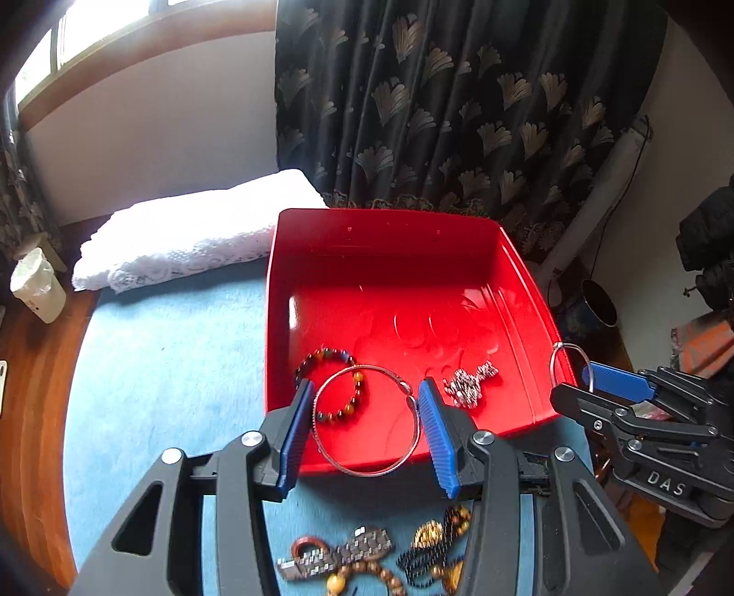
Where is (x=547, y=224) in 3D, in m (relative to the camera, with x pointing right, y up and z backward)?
(0.784, 0.378, -1.000)

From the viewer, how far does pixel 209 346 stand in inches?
9.09

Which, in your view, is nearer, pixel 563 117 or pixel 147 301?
pixel 147 301

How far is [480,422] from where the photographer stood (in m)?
0.231

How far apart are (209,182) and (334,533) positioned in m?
1.054

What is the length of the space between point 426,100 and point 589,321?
0.906 meters

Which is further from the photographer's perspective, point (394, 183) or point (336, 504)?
point (394, 183)

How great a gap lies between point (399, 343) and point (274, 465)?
0.209 metres

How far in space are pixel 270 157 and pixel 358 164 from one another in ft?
0.965

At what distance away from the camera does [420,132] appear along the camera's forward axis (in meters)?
0.681

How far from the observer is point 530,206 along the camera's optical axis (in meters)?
0.948

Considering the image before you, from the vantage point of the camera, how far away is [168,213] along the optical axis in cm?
27.6

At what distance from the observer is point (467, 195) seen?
3.192ft

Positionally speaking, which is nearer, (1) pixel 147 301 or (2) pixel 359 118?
(1) pixel 147 301

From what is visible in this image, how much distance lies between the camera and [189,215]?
0.907ft

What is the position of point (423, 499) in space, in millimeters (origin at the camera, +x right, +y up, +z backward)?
(45, -152, -187)

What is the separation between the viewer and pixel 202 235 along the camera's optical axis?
253 mm
